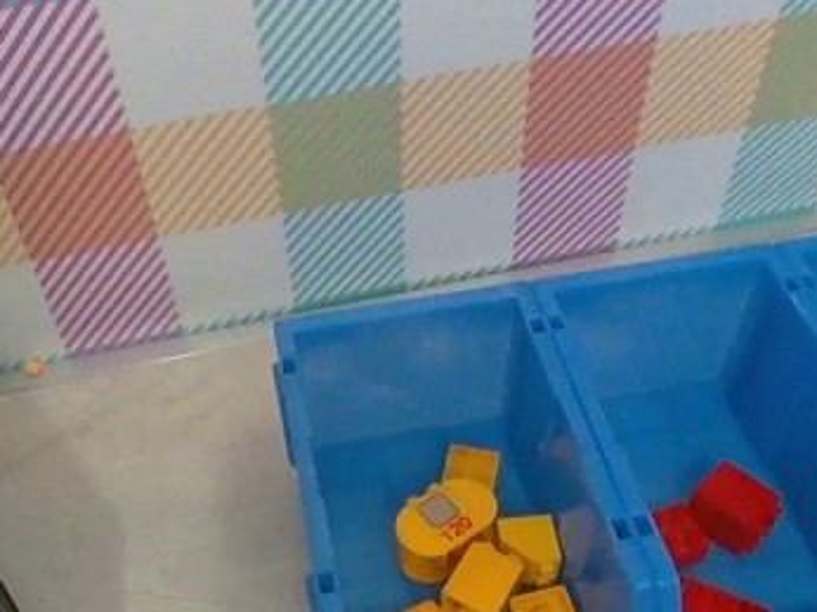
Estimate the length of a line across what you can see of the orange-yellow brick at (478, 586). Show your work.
Physical span ~ 3.3 cm
Edge pixels: (454, 572), (506, 604)
Apparent span = sqrt((506 - 454)**2 + (604 - 572)**2) = 61 px
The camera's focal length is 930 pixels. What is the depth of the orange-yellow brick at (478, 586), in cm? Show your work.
Distance = focal length * physical span / apparent span = 930 * 3.3 / 61 = 50.3 cm
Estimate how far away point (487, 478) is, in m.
0.567
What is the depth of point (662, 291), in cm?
55.4
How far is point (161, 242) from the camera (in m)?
0.646
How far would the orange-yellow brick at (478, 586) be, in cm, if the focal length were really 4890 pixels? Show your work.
Distance = focal length * physical span / apparent span = 4890 * 3.3 / 61 = 264.5 cm
